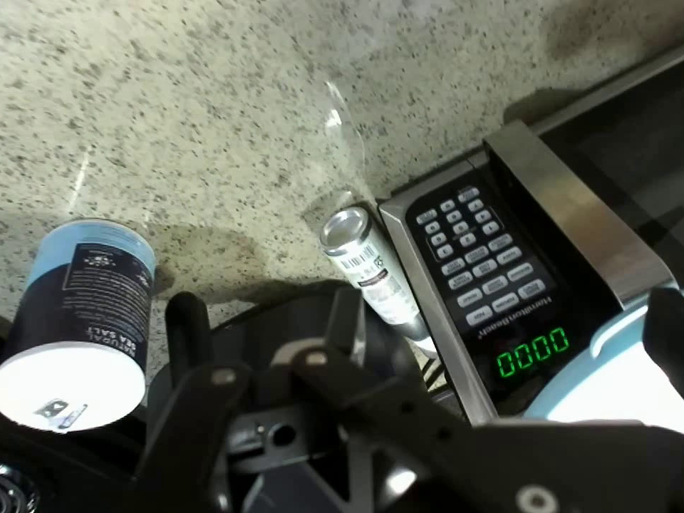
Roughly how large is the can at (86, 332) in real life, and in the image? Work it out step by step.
Real span ~ 16.0 cm
Edge pixels: (52, 430), (125, 226)
Span in the image = sqrt((125 - 52)**2 + (430 - 226)**2) = 217 px
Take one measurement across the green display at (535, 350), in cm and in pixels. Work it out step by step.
Real span ~ 4.3 cm
Edge pixels: (498, 368), (566, 337)
Span in the image = sqrt((566 - 498)**2 + (368 - 337)**2) = 75 px
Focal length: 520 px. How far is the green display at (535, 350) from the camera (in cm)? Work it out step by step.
Distance = focal length * real span / span in the image = 520 * 4.3 / 75 = 29.8 cm
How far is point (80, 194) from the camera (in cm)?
40.5
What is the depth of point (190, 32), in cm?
35.6
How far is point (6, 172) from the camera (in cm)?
37.9
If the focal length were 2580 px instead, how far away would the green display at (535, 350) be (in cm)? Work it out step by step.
Distance = focal length * real span / span in the image = 2580 * 4.3 / 75 = 147.9 cm
